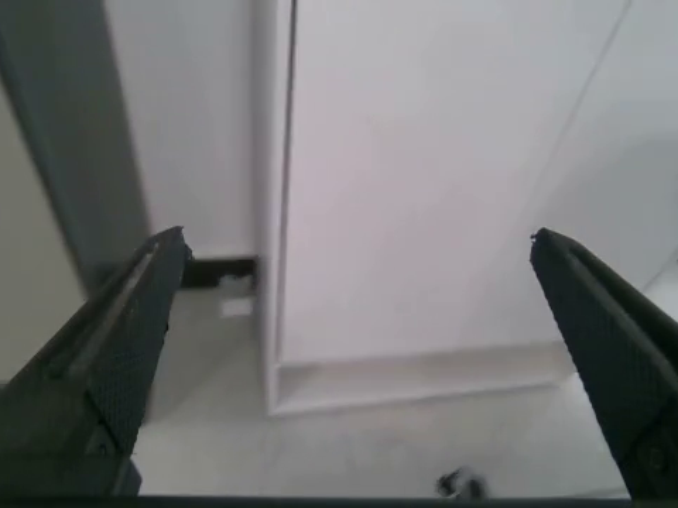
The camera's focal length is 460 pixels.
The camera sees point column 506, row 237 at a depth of 47 centimeters.
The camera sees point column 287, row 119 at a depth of 33 centimeters.
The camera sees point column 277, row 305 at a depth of 48 centimeters.
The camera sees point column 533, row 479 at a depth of 61 centimeters.
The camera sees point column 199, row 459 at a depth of 58 centimeters.
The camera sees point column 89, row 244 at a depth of 44 centimeters.
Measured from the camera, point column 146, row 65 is 54 centimeters away.
